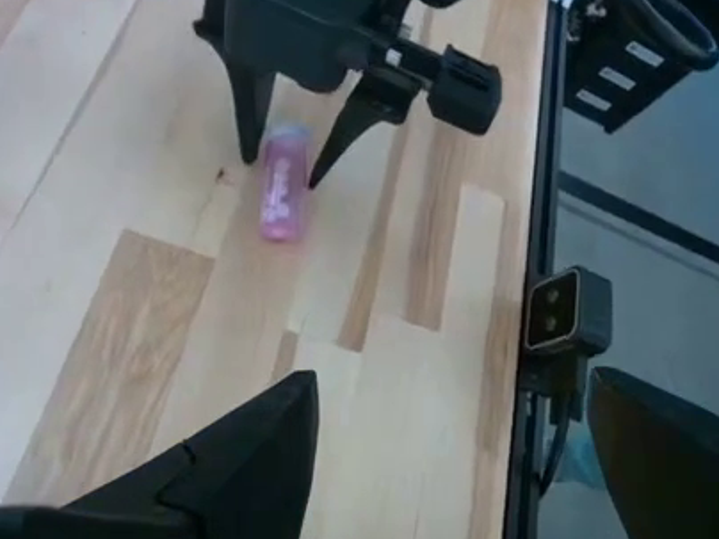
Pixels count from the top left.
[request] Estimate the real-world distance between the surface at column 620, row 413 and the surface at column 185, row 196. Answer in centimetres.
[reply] It's about 26.6 centimetres.
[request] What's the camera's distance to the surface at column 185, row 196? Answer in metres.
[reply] Maybe 0.312 metres.
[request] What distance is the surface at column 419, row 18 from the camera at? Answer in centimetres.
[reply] Somewhere near 42.7 centimetres.
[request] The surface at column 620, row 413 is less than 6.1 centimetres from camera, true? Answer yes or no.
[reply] No.
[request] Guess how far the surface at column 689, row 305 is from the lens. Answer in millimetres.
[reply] 1600 millimetres.
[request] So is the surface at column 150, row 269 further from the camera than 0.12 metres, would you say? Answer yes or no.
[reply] Yes.
